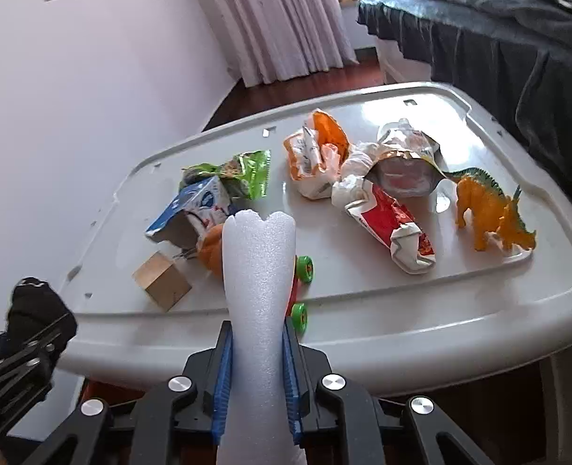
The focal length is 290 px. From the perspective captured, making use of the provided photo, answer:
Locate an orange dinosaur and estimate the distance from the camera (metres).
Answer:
[491, 210], 0.169 metres

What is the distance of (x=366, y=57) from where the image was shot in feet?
5.990

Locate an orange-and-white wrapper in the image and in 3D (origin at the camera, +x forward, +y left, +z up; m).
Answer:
(314, 153), at (0.291, -0.030, 0.081)

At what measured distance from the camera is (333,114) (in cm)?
42.7

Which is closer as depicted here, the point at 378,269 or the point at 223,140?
the point at 378,269

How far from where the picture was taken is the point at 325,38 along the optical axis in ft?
5.383

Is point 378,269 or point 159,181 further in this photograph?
point 159,181

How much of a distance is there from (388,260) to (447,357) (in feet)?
0.292

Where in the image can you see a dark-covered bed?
(515, 40)

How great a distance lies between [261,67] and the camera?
180.7 cm

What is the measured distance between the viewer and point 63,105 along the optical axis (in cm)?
57.0

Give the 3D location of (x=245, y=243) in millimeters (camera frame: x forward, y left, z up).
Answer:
(138, 19, -5)

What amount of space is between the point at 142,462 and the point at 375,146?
298 millimetres

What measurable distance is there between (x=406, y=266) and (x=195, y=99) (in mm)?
1450

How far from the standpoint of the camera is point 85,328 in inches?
10.31

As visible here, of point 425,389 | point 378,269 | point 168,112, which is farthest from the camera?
point 168,112

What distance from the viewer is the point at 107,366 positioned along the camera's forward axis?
0.210m

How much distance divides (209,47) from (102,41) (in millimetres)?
1031

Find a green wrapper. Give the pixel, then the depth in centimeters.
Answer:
(251,168), 30.1 centimeters

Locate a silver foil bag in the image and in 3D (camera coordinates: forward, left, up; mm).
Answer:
[406,163], at (212, -96, 56)

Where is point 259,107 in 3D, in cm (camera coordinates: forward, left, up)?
(163.6, 14.3, 75.4)

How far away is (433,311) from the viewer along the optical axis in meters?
0.175

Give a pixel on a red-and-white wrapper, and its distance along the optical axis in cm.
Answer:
(392, 224), 19.6 cm
